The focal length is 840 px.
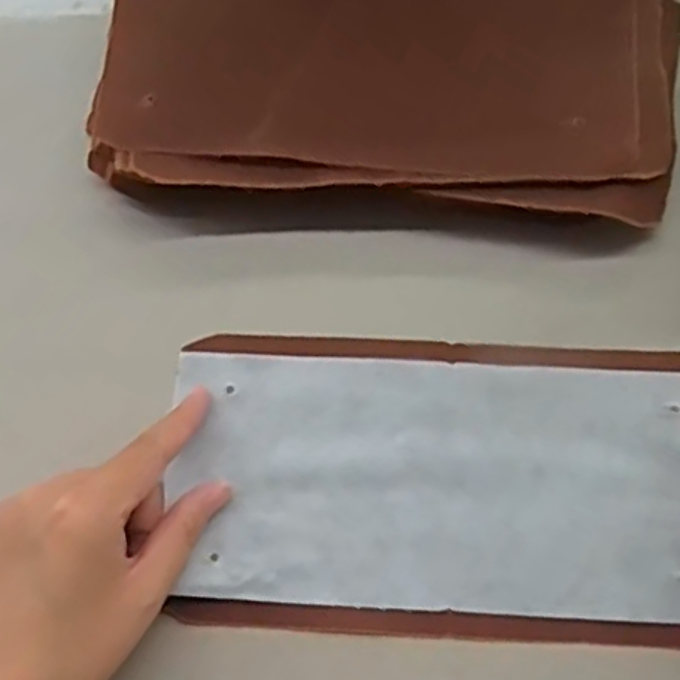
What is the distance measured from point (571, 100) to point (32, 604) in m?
0.316

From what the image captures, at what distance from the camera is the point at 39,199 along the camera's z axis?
1.365 feet

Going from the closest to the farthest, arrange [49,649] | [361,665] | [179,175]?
[49,649] → [361,665] → [179,175]

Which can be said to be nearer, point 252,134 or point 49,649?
point 49,649

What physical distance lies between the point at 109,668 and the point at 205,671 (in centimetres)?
5.0

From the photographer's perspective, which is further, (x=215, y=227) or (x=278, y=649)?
(x=215, y=227)

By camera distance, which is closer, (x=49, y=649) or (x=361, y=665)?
(x=49, y=649)

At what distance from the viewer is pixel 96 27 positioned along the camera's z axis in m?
0.436

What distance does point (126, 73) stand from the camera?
16.06 inches

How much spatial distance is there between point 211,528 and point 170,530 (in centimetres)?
2.4

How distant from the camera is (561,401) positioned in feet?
1.258

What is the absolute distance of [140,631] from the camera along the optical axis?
1.089 ft

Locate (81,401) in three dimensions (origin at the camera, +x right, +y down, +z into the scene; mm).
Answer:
(-121, 29, 394)

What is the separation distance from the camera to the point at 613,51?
1.304ft

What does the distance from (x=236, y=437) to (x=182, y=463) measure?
1.04 inches

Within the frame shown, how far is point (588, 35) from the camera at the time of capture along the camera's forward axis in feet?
1.317

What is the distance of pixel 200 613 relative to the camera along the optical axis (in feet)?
1.183

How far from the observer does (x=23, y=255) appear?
0.411 metres

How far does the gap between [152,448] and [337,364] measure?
0.308ft

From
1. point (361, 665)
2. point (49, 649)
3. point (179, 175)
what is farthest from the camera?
point (179, 175)

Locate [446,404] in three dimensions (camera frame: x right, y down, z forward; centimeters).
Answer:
(4.9, 3.0, 38.3)

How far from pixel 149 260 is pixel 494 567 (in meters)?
0.217

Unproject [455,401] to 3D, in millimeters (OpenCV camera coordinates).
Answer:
(53, 28, 383)
